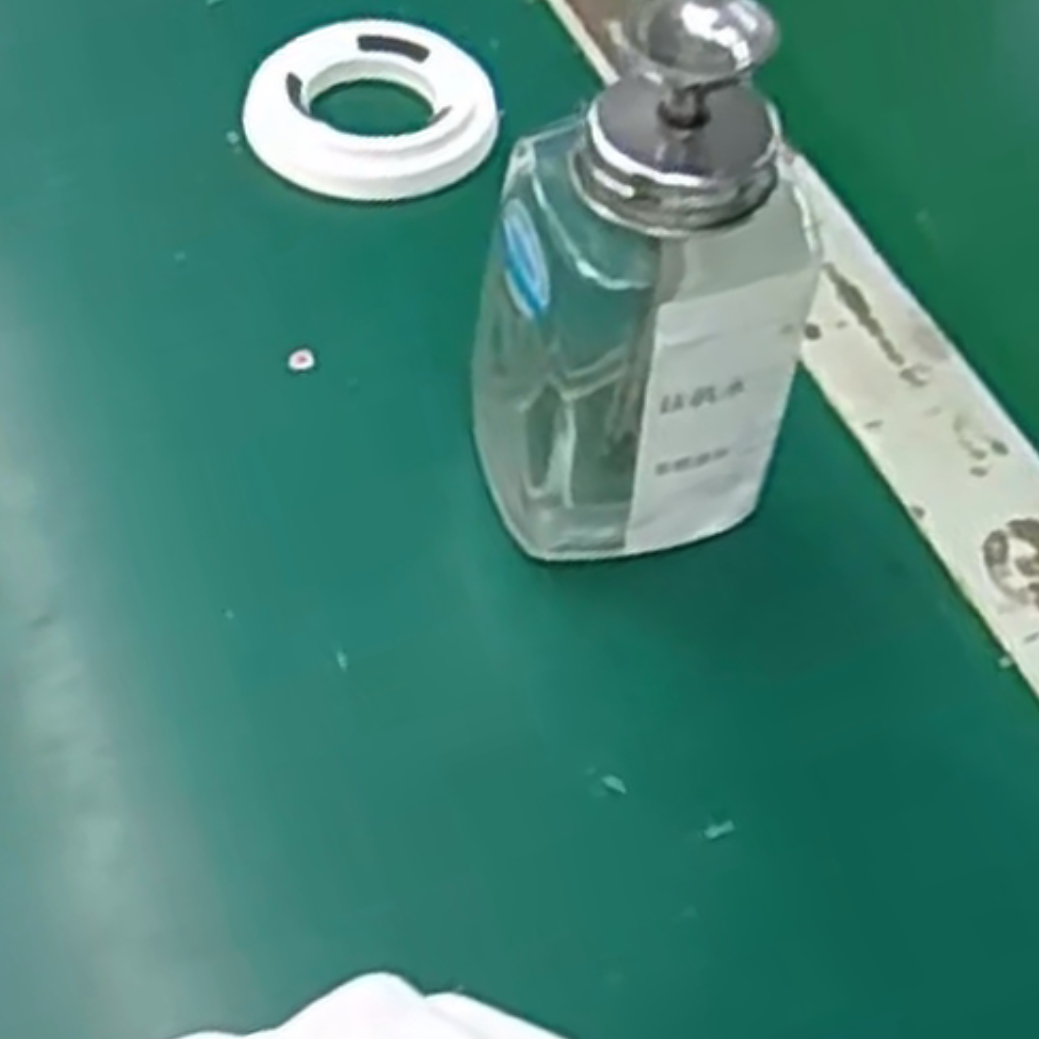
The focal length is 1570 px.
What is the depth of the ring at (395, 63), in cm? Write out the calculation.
Edge pixels: (241, 110), (500, 112)
Real size: about 7.6 cm
Size in pixels = sqrt((500 - 241)^2 + (112 - 110)^2) = 259 px
Distance from the camera = focal length * real size / size in pixels = 1570 * 7.6 / 259 = 46.1 cm
